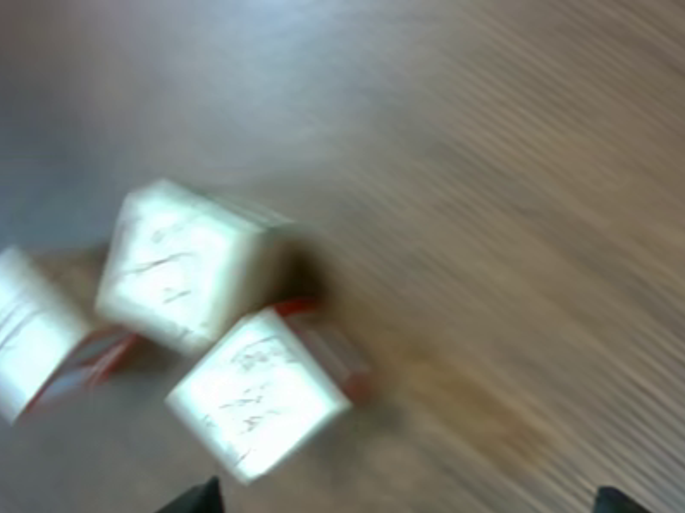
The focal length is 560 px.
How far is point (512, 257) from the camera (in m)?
0.143
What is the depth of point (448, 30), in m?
0.138
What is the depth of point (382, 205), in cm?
14.7
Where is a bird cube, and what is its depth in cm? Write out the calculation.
Position in the image: (26, 343)
Opposite edges: (0, 254), (64, 393)
Size in the image = sqrt((64 - 0)**2 + (393 - 254)**2) = 153 px
Real size ~ 3.9 cm
Depth = focal length * real size / size in the image = 560 * 3.9 / 153 = 14.3 cm
